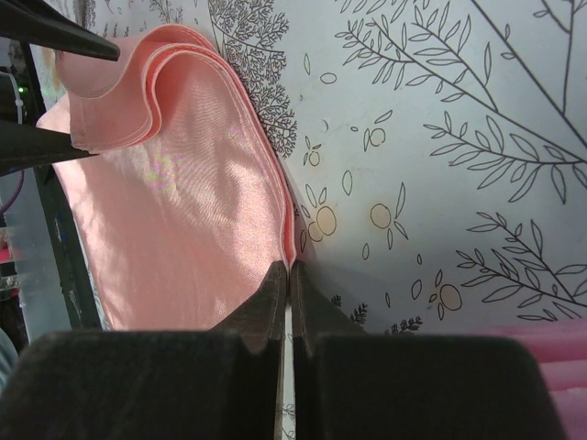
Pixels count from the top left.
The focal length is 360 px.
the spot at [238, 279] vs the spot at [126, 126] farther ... spot at [126, 126]
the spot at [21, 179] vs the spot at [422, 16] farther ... spot at [21, 179]
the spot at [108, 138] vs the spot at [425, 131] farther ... spot at [108, 138]
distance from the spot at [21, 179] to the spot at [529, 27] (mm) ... 674
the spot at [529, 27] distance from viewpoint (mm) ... 87
